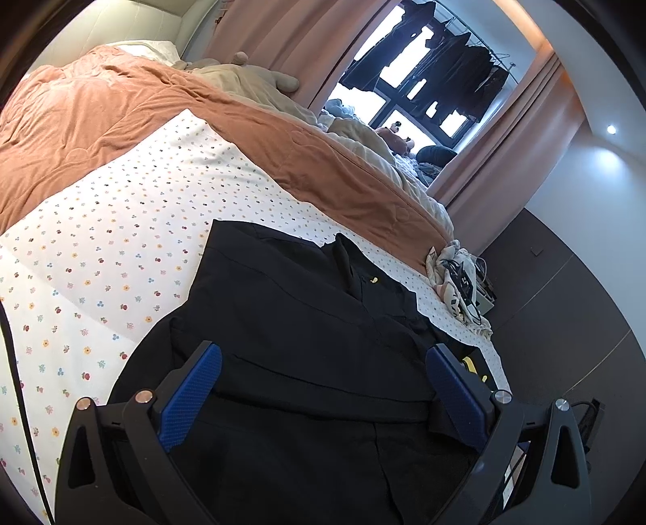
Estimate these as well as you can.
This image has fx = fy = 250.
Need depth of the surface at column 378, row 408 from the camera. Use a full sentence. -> The distance from the camera to the surface at column 378, row 408 comes out to 0.263 m.
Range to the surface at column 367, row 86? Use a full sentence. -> The range from the camera to the surface at column 367, row 86 is 1.371 m.
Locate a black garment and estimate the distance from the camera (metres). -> column 298, row 335, 0.284 m
